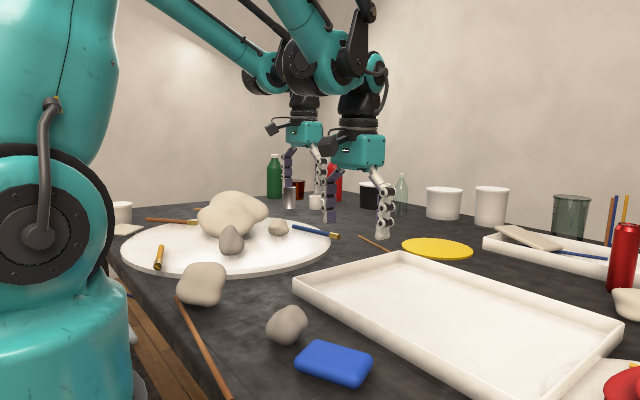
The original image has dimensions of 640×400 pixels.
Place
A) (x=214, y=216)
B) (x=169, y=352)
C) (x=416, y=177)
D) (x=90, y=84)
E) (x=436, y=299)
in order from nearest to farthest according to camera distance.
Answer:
1. (x=90, y=84)
2. (x=436, y=299)
3. (x=214, y=216)
4. (x=169, y=352)
5. (x=416, y=177)

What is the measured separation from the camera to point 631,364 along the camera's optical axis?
70.4 cm

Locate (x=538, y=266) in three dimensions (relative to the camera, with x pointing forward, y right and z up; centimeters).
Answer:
(130.6, 73.4, -22.4)

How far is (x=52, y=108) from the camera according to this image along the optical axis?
25.1 centimetres

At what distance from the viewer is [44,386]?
0.244m

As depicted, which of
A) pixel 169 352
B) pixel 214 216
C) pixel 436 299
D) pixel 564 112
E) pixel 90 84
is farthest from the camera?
pixel 564 112

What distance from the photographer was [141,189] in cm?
305.3

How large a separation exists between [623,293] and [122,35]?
10.480 ft

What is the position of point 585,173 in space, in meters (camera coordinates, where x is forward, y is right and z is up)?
(2.167, 1.481, 0.148)

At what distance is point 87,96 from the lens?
0.273 metres

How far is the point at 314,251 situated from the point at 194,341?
1.949ft

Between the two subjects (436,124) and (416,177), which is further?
(416,177)

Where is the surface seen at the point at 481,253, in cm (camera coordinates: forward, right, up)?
(143.4, 59.6, -19.7)

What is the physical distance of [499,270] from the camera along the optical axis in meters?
1.257

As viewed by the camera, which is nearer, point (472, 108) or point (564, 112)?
point (564, 112)

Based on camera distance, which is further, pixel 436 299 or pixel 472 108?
pixel 472 108

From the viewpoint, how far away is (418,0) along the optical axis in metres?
2.917

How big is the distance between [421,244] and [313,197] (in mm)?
790

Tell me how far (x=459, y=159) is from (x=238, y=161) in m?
1.898

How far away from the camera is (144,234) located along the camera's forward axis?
148.3 centimetres

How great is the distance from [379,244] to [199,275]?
776 millimetres

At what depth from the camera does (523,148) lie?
241.7 centimetres

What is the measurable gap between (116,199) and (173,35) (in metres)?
1.343
